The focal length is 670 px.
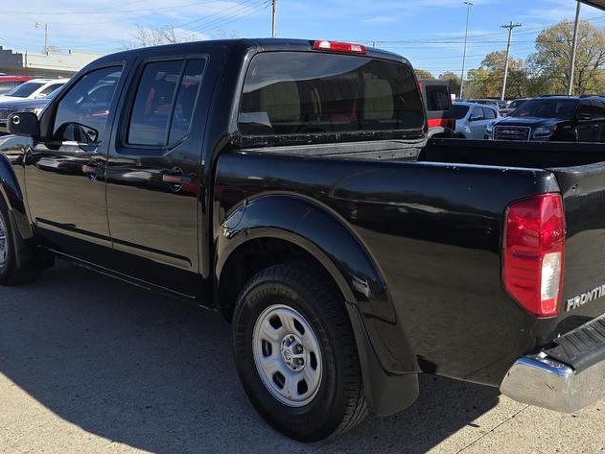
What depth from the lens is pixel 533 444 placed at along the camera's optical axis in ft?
10.2

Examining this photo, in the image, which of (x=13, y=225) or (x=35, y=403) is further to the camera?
(x=13, y=225)

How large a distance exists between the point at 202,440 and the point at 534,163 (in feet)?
8.64

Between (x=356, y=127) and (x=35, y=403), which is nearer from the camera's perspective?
(x=35, y=403)

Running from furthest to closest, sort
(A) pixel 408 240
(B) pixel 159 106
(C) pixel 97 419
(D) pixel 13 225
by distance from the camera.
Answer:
1. (D) pixel 13 225
2. (B) pixel 159 106
3. (C) pixel 97 419
4. (A) pixel 408 240

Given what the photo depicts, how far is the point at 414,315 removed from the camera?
265cm

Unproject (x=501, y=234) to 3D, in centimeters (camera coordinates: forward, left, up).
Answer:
(233, -70, -3)

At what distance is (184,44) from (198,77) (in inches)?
12.2

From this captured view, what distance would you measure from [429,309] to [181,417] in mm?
1473

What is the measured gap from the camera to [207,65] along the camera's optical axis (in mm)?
3694

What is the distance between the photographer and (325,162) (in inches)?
117

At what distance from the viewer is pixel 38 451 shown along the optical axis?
302 cm

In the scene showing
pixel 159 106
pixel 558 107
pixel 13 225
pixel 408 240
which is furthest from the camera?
pixel 558 107

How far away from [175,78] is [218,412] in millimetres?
1885

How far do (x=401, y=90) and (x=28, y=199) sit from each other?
283 centimetres

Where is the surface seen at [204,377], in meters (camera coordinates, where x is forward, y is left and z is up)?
(3.83, 0.56, -0.86)

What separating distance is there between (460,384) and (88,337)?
2399 millimetres

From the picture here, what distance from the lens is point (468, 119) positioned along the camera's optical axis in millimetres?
18276

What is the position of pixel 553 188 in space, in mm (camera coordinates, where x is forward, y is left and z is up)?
(2309, -873, 133)

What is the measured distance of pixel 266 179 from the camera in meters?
3.22

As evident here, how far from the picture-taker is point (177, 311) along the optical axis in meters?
4.96

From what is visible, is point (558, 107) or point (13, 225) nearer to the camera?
point (13, 225)

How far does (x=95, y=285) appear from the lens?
561 cm
